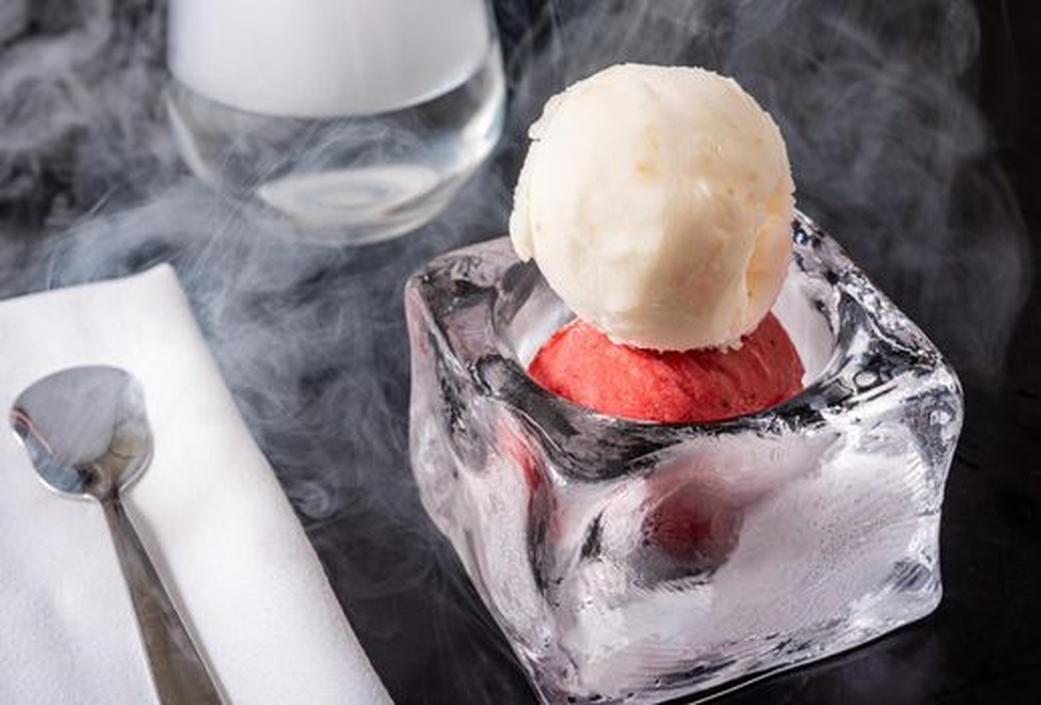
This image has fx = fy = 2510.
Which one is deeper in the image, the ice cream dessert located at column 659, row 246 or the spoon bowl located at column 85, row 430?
spoon bowl

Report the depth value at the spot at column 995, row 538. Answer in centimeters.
52.2

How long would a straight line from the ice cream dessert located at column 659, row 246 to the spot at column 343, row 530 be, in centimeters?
10.9

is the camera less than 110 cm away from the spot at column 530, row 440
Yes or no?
yes

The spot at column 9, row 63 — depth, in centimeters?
69.2

